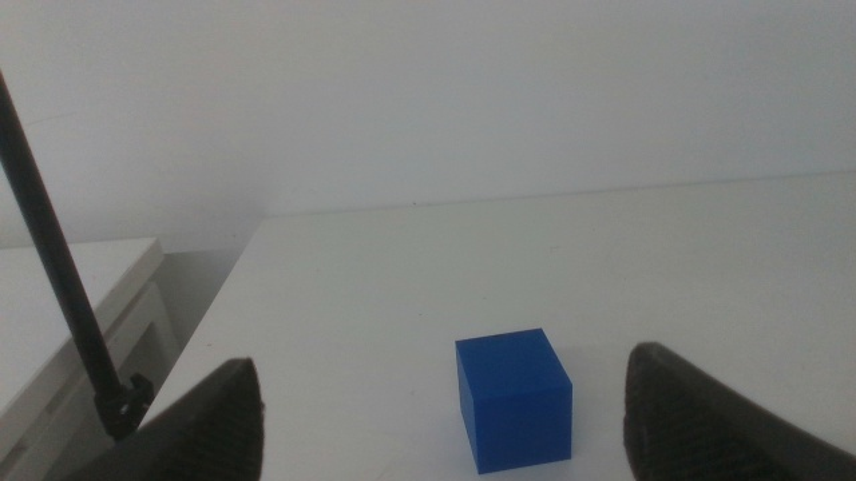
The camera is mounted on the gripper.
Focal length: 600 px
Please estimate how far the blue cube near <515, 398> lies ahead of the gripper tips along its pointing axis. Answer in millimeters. 142mm
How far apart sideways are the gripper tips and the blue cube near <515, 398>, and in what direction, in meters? right by 0.038m
